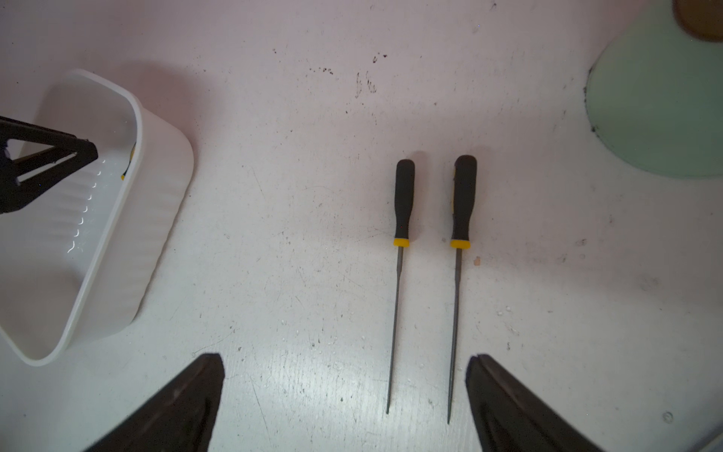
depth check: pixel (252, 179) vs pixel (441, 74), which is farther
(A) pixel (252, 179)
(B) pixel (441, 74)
A
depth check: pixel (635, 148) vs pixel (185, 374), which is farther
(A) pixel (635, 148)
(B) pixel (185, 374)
A
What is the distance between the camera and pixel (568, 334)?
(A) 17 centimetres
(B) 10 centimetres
A
